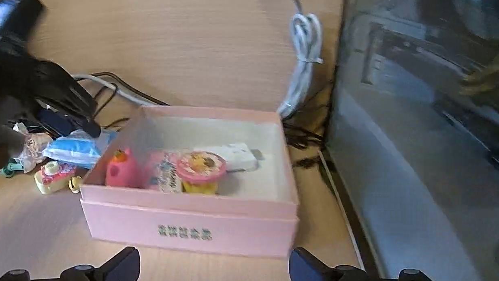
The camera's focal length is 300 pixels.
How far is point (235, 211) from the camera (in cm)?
25.1
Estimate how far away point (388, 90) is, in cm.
22.7
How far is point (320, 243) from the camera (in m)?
0.299
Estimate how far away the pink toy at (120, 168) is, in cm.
30.9
